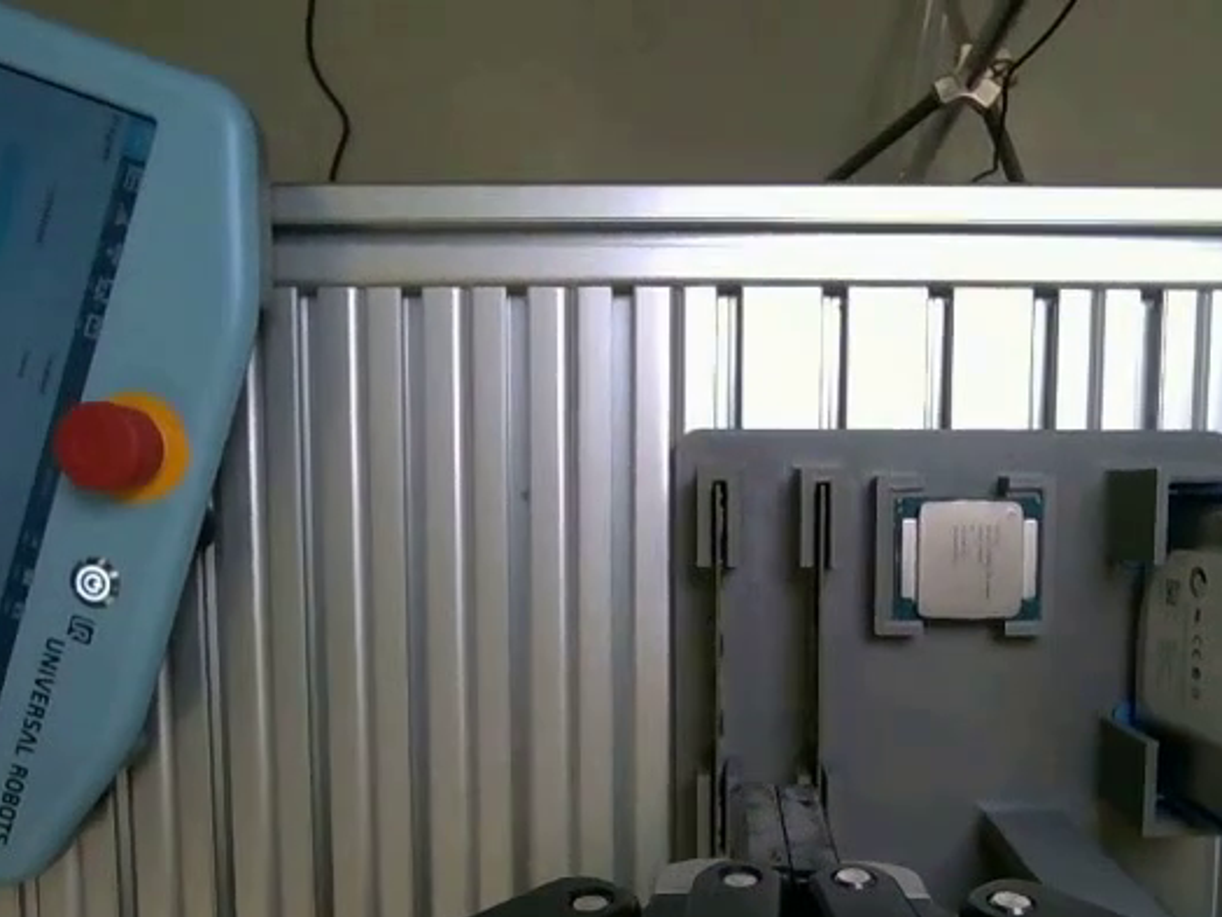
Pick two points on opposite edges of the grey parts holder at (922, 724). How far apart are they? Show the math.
Real size ≈ 17.3 cm
Edge pixels: (675, 667), (1129, 667)
Size in the image = 1129 - 675 = 454 px
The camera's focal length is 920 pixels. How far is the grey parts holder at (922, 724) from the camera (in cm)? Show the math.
Depth = focal length · real size / size in the image = 920 · 17.3 / 454 = 35.1 cm
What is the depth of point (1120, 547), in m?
0.334
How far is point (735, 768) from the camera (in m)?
0.344
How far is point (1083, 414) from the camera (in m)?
0.347
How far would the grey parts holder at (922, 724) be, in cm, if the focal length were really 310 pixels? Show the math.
Depth = focal length · real size / size in the image = 310 · 17.3 / 454 = 11.8 cm
